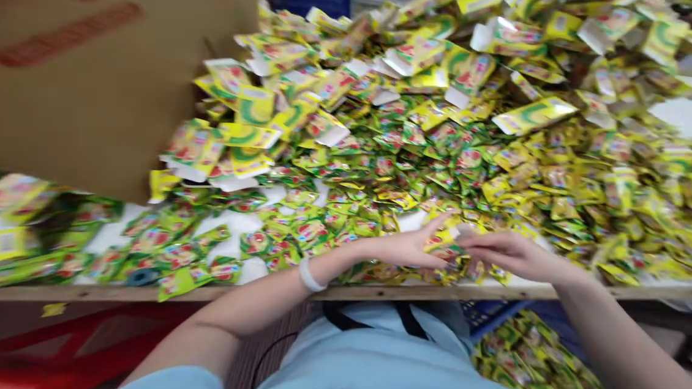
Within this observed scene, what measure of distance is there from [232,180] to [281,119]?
0.547 ft

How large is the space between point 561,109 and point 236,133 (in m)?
0.56

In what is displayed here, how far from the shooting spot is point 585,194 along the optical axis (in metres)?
0.31

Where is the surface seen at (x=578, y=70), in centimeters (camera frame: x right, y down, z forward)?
(41.6, -29.6, 27.2)

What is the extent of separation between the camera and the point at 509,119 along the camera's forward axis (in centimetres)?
30.6

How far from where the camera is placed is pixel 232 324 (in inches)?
9.78

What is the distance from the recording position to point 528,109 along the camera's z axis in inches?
11.70

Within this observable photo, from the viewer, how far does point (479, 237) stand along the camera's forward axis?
221mm

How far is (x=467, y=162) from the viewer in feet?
1.11

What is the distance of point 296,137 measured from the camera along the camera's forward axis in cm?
40.0

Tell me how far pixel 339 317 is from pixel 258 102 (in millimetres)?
509

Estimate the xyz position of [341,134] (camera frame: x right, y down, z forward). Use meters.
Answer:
(-0.006, -0.144, 0.350)

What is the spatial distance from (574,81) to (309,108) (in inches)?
19.53

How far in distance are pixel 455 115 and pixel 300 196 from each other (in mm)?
361

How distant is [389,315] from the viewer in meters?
0.32

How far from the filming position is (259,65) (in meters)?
0.37

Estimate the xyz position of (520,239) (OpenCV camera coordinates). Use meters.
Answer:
(0.200, 0.068, 0.196)

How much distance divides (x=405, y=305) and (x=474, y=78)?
0.54 metres
